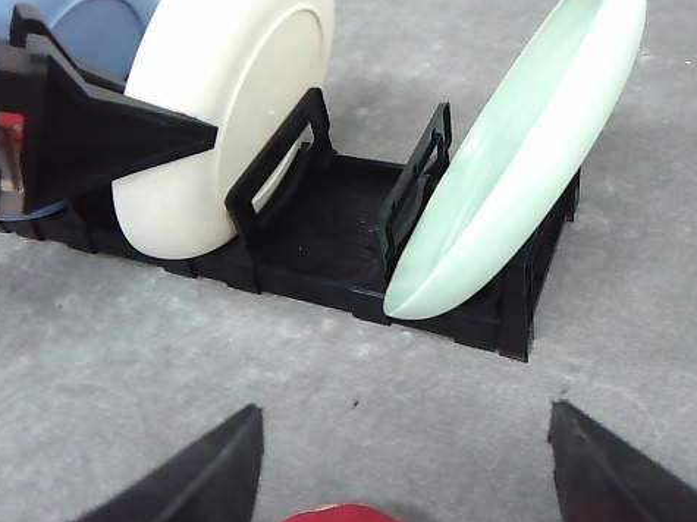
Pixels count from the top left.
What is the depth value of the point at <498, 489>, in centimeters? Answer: 30.6 cm, roughly.
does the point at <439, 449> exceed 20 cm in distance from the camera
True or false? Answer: True.
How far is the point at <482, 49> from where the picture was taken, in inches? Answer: About 21.8 in.
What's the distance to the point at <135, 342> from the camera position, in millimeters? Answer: The depth is 412 mm.
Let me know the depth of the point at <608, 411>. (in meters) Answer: It's roughly 0.318 m from the lens.
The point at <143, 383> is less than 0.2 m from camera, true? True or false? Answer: False.
